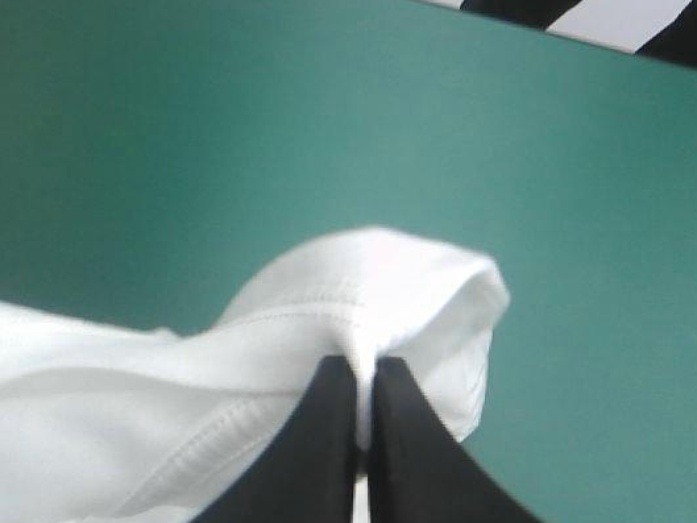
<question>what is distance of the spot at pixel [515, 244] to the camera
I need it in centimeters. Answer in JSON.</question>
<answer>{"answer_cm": 32.1}</answer>
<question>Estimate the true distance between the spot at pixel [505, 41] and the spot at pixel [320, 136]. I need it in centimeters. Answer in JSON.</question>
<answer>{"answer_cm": 12.0}</answer>
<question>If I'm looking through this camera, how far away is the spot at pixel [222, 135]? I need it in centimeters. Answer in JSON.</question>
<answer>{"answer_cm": 33.2}</answer>
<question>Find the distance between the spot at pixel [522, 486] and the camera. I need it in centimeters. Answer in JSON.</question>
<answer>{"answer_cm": 28.3}</answer>
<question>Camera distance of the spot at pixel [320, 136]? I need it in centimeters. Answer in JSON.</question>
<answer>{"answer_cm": 33.5}</answer>
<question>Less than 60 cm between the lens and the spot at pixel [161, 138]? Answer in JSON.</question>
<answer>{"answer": true}</answer>
